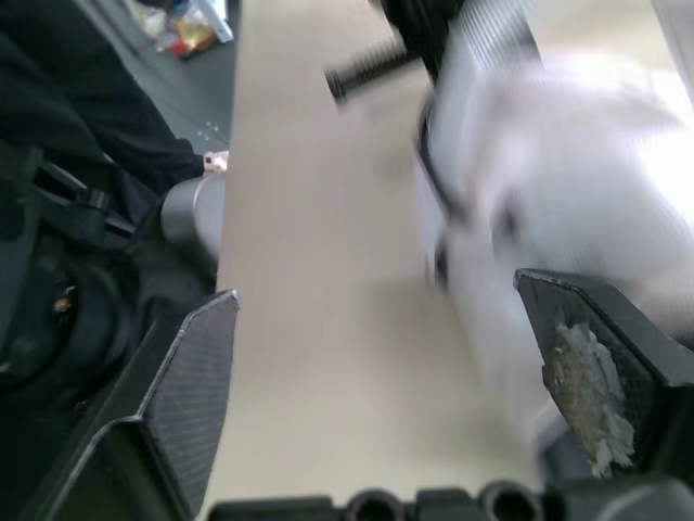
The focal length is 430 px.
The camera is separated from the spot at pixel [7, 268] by 20.3 cm.
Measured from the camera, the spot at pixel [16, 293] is 20.8 cm away.
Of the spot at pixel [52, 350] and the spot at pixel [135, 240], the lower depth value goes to the spot at pixel [52, 350].
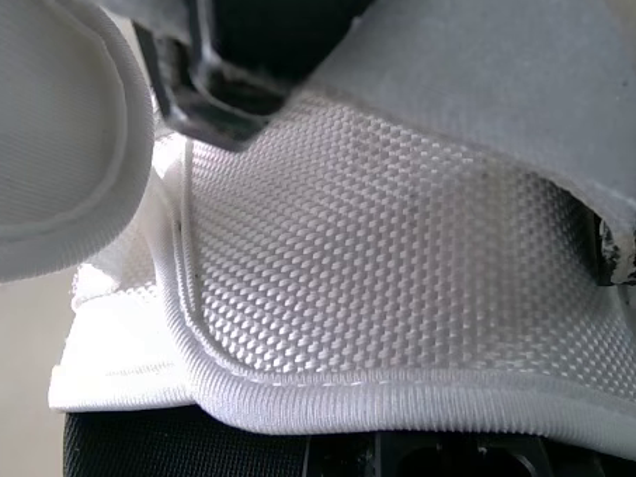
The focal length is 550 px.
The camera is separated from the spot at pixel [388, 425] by 6.2 cm.
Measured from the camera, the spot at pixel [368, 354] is 6.7 cm away.
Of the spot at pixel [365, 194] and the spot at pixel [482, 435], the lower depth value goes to the spot at pixel [482, 435].
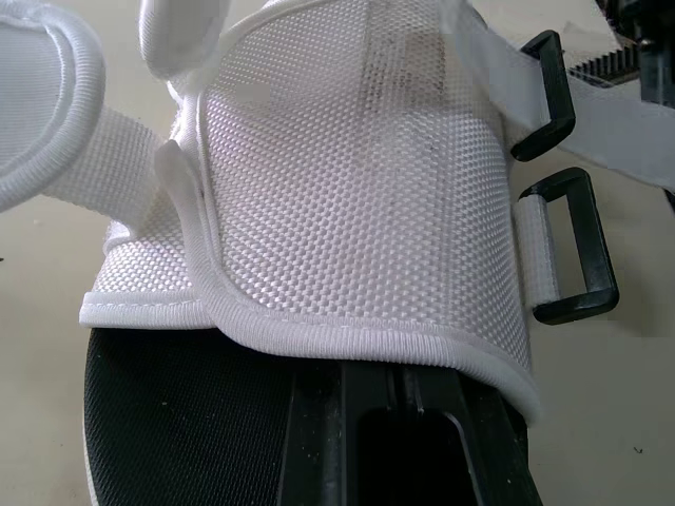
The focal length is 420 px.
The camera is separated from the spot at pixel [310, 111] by 8.9 cm.
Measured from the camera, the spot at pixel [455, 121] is 9.0 cm away.
